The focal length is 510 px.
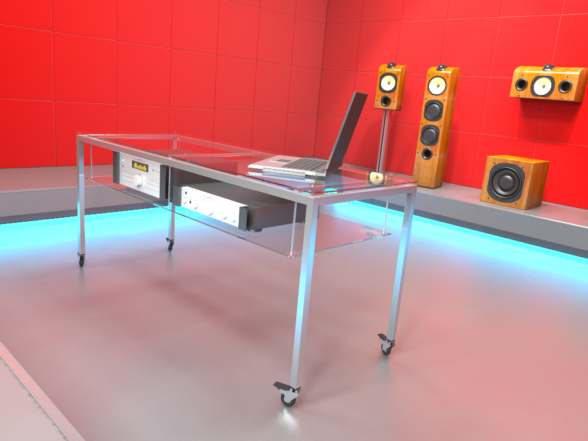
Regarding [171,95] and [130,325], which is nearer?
[130,325]

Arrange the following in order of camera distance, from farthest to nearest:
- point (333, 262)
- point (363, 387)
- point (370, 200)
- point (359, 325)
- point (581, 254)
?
point (370, 200), point (581, 254), point (333, 262), point (359, 325), point (363, 387)

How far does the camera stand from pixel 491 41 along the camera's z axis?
4484mm

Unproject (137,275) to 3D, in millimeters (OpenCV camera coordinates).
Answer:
(-788, 279, 2564)

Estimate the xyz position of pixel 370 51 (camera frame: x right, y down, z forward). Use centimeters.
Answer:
(80, -178, 537)

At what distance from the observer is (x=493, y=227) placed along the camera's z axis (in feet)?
12.6

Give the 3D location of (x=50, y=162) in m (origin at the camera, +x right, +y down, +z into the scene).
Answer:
(-1.89, -0.45, 3.94)

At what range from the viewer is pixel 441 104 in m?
4.30

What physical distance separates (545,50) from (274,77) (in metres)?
2.57

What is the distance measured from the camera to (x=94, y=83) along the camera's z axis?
4044 millimetres

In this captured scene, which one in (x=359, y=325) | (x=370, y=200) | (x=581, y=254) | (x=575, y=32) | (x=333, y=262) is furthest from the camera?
(x=370, y=200)

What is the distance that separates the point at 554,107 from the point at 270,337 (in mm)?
3403

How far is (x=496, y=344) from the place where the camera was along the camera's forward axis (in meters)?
2.15

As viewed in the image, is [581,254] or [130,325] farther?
[581,254]

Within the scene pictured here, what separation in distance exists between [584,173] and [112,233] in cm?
362

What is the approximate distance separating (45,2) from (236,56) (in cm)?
179

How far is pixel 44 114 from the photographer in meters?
3.83

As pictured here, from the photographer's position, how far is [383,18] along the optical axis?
17.1 ft

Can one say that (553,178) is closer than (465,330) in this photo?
No

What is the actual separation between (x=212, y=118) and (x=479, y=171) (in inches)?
101

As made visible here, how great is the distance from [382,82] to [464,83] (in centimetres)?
76

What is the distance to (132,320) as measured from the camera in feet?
6.85

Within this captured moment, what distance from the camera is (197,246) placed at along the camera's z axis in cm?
313
